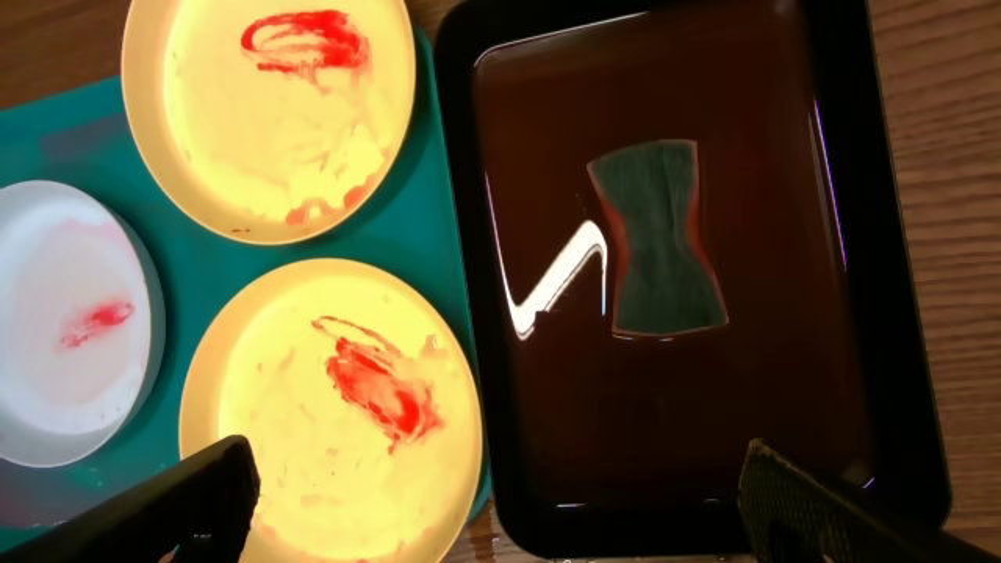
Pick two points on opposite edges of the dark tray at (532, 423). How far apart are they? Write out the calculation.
Actual size ≈ 19.7 cm
Opposite edges: (469, 296), (903, 236)
Size in the image = sqrt((903 - 469)^2 + (296 - 236)^2) = 438 px
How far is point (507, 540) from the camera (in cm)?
27.6
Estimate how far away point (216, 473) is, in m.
0.08
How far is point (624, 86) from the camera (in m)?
0.26
